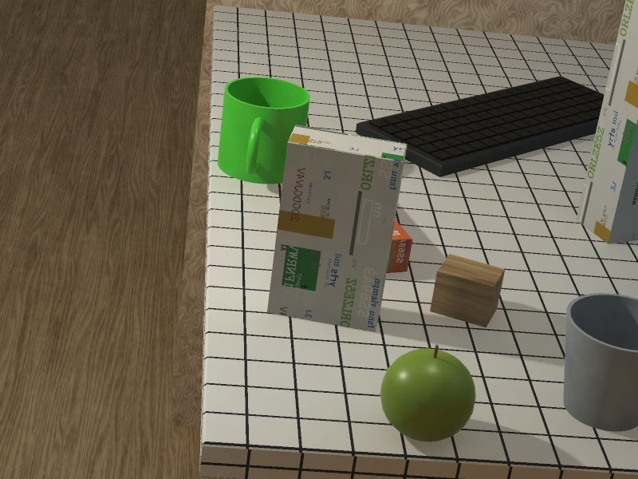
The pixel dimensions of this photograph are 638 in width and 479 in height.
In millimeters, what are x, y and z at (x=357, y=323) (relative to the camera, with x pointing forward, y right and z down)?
(1152, 32, 70)

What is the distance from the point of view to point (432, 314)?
3.915ft

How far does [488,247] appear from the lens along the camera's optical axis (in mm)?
1324

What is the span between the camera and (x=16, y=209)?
2803 millimetres

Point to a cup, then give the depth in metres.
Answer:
(600, 364), 1.031 metres

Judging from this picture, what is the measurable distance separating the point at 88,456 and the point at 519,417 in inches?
45.95

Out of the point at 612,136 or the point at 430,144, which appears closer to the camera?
the point at 612,136

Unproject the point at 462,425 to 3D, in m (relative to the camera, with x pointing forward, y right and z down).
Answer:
(1.004, 0.103, 0.134)

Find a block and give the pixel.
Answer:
(467, 290)

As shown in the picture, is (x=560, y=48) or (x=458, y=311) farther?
(x=560, y=48)

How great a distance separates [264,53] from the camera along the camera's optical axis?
5.712 feet

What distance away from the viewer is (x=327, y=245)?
1.12 meters

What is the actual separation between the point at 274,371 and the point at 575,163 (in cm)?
58.9

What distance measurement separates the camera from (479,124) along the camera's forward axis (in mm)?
1565

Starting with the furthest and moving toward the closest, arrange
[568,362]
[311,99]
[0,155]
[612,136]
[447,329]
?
[0,155], [311,99], [612,136], [447,329], [568,362]

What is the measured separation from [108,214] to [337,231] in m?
1.77

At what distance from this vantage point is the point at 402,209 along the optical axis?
1.38 meters

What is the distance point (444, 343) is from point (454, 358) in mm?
136

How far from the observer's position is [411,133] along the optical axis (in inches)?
59.59
